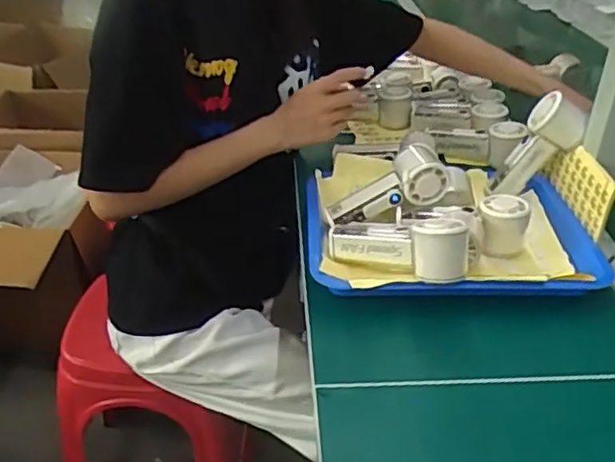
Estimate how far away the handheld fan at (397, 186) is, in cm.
78.5
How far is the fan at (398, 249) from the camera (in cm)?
68.9
